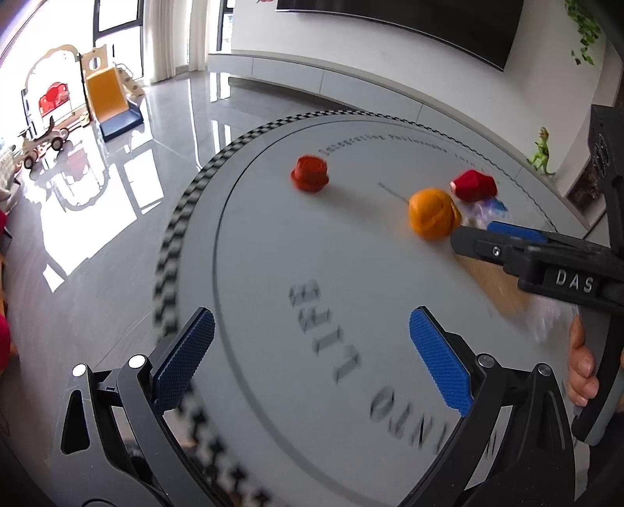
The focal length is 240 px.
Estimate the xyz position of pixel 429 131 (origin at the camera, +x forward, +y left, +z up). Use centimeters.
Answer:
(51.4, -29.7, 30.3)

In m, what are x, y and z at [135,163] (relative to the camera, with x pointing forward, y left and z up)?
(0.942, 0.926, 0.449)

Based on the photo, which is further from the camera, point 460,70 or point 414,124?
point 460,70

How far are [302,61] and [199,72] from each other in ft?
7.037

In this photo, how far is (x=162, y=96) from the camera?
5.467ft

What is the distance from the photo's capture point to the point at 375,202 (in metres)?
0.280

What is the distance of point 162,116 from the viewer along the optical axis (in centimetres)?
132.5

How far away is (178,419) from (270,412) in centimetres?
6.5

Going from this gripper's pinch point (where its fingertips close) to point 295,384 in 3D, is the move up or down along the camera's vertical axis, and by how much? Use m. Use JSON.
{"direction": "down", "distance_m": 0.057}

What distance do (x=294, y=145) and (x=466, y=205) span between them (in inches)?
11.18

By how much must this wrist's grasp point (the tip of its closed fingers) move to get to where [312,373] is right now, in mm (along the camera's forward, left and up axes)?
(22, 1, -51)

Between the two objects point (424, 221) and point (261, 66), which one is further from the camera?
point (261, 66)

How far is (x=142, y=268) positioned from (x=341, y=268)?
2.266ft

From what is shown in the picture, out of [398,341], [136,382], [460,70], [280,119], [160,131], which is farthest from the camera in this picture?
[160,131]

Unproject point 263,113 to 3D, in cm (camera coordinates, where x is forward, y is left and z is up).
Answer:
(140.8, 34.0, 90.9)

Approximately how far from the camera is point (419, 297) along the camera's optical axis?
8.09 inches

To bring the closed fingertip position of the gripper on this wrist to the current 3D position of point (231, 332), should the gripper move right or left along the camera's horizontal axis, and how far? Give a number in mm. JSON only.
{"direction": "left", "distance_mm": 59}

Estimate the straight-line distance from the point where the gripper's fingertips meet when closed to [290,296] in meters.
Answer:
0.060

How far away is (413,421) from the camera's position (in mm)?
135

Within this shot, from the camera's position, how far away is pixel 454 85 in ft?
3.365

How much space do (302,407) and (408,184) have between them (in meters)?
0.308

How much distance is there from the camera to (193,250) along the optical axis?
0.651ft

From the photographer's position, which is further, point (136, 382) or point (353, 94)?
point (353, 94)

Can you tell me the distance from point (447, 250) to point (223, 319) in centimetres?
24.5

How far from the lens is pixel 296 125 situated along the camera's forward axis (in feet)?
1.264

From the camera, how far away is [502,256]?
101 millimetres

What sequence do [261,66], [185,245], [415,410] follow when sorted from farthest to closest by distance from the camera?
1. [261,66]
2. [185,245]
3. [415,410]
